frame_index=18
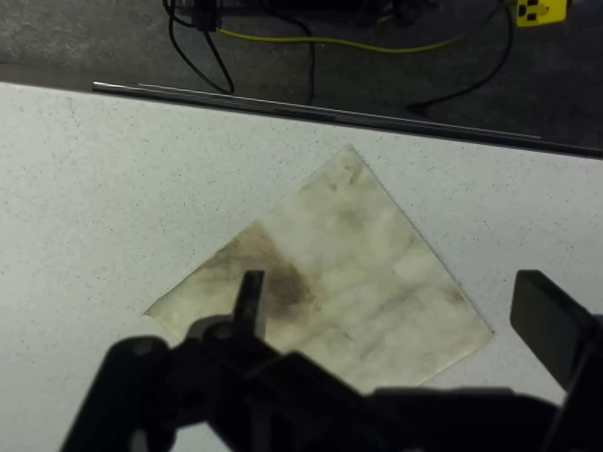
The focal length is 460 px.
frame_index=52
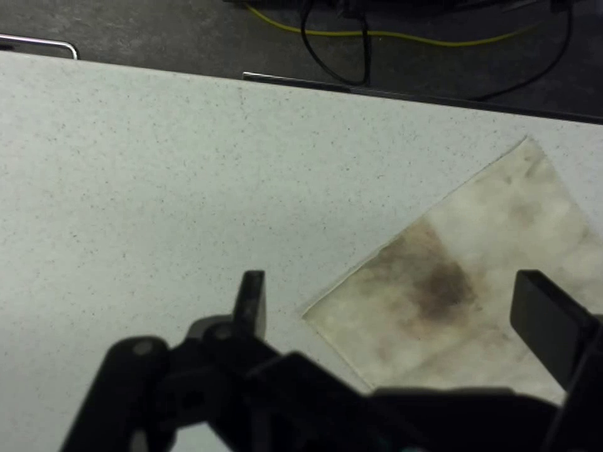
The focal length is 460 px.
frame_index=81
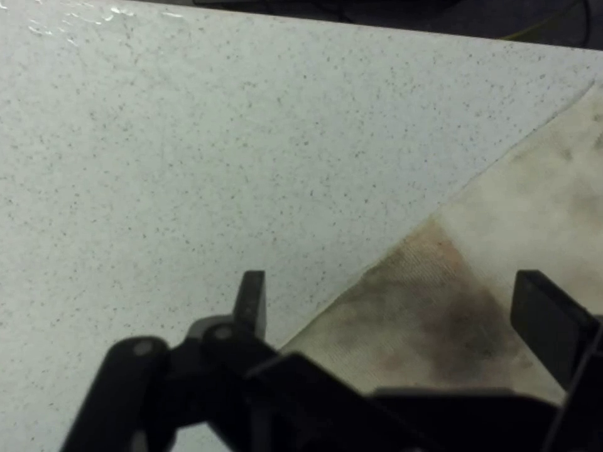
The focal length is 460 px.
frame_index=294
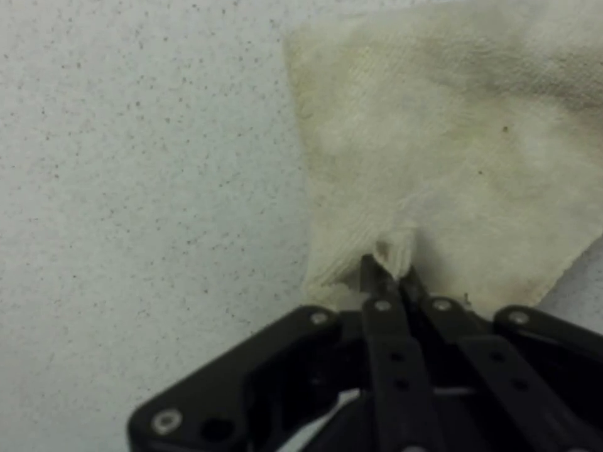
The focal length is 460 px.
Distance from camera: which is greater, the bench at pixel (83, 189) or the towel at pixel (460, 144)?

bench

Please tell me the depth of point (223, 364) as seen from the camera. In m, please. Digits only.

0.102

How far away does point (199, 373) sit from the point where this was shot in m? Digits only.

0.100

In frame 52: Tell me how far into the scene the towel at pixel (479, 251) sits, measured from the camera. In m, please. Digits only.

0.475

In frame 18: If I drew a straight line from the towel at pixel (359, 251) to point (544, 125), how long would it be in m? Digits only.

1.146

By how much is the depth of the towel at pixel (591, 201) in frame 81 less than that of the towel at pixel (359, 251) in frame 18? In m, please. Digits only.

0.211

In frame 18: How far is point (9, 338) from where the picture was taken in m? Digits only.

0.528

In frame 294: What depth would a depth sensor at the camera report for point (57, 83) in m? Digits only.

0.238

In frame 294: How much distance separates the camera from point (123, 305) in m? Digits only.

0.269

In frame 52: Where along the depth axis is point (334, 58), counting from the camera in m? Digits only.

1.265

